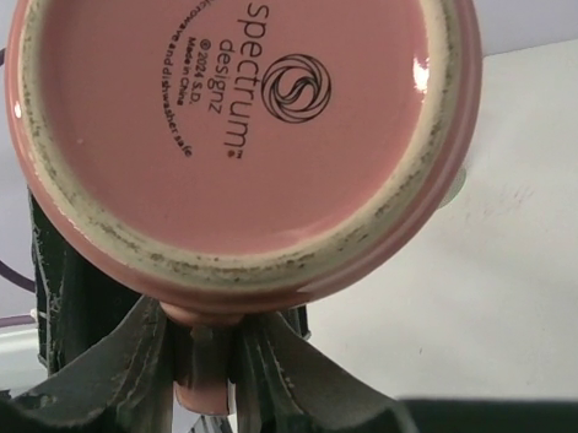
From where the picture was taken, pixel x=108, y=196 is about 9.1 cm away.
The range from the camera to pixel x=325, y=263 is 9.3 cm.
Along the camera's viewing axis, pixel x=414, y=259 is 69.7 cm out.
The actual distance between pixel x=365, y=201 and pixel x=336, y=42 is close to 2.8 cm.
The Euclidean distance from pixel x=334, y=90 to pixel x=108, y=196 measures 4.4 cm.
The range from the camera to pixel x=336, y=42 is 9.4 cm.
